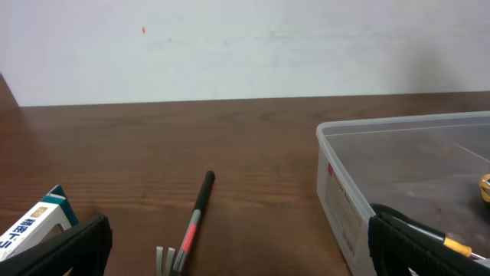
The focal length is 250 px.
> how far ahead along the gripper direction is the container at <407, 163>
About 237 mm.
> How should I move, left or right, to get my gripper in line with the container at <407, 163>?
Right.
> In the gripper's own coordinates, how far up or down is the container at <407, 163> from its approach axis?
Down 119 mm.
